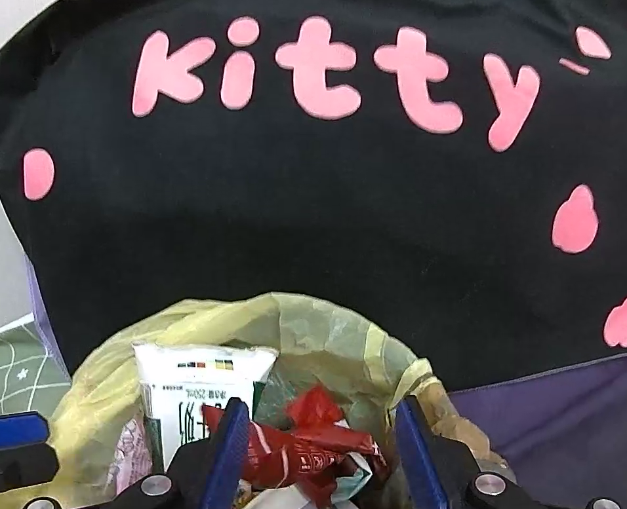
* **sensor-to-pixel (x=591, y=213) distance:** 30.5 centimetres
* **more distant: pixel (x=321, y=420) or pixel (x=533, y=34):** Pixel (x=533, y=34)
* **shallower of pixel (x=253, y=86) and pixel (x=271, y=464):** Pixel (x=271, y=464)
